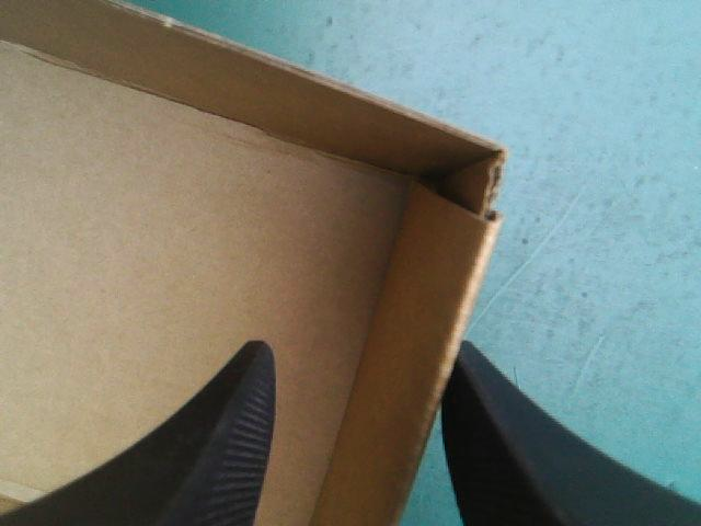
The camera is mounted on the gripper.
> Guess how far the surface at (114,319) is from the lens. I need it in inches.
Approximately 8.2 in.
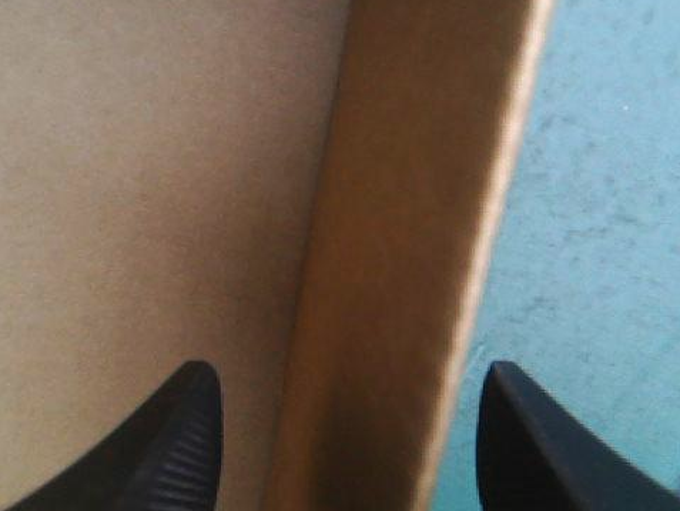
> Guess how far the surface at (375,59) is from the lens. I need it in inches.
Approximately 5.6 in.
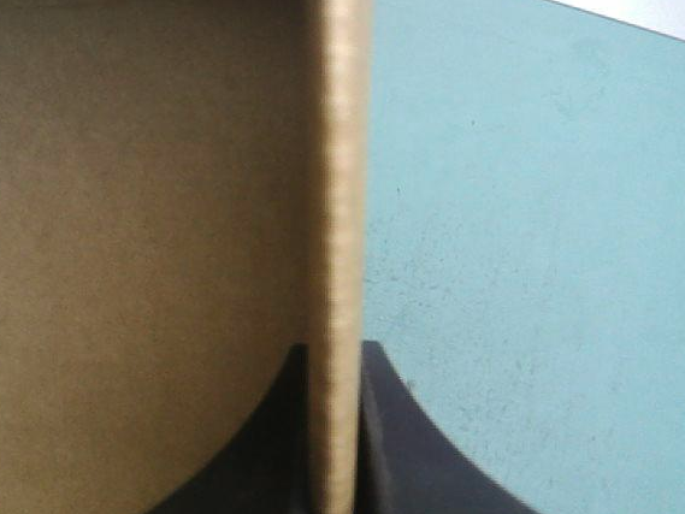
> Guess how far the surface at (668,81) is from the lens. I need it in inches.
Approximately 20.2 in.
